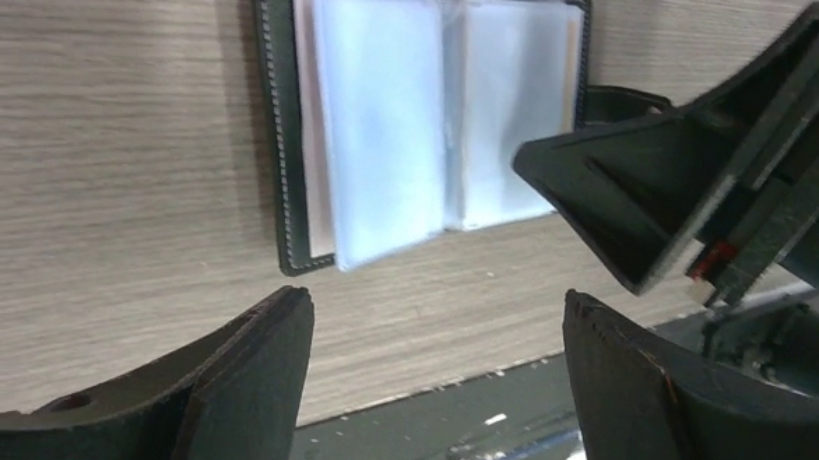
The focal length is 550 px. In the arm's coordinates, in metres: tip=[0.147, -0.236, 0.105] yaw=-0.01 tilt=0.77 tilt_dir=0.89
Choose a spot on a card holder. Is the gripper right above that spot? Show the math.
Card holder: pixel (287, 38)
Spot straight below the gripper: (344, 242)
Gap right in the image ≈ -0.013 m
Gap up in the image ≈ 0.072 m
Image right, in the arm's axes = (cos(yaw), sin(yaw)) = (cos(-0.01), sin(-0.01)) = (1.000, -0.010)
Image up, in the arm's axes = (-sin(yaw), cos(yaw)) = (0.010, 1.000)
Move = gap right × image right + gap up × image up = -0.013 × (1.000, -0.010) + 0.072 × (0.010, 1.000) = (-0.012, 0.072) m
New position = tip + move = (0.147, -0.236) + (-0.012, 0.072) = (0.135, -0.164) m
Distance to move = √((-0.012)² + 0.072²) = 0.073 m
Lined up (within 0.02 m)? 0.073 ≥ 0.02, so no
